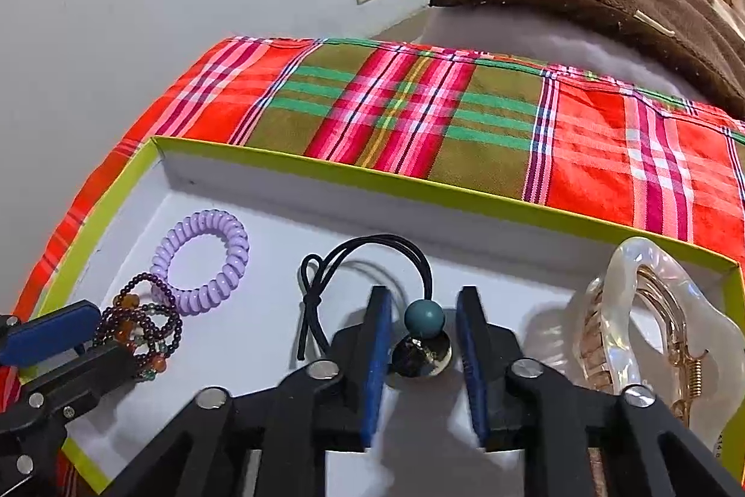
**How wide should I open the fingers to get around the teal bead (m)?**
about 0.013m

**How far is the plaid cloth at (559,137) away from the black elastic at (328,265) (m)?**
about 0.127m

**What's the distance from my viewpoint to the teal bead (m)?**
about 0.112m

